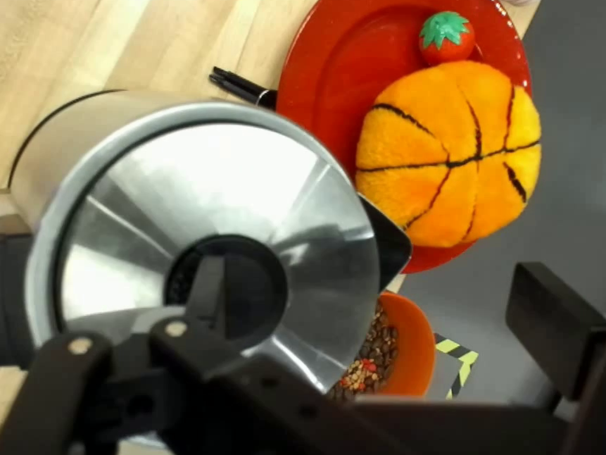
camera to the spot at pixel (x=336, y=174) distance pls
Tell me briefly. About 18.5 cm.
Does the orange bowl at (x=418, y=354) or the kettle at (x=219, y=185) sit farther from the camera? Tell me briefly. Probably the orange bowl.
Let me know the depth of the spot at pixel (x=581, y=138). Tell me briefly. Close to 220.4 cm.
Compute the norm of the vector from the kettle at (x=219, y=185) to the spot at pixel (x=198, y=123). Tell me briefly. Roughly 2.1 cm.
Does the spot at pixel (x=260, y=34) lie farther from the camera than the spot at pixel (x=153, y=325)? Yes.
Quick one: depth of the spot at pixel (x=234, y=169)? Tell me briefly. 16.6 cm, roughly.
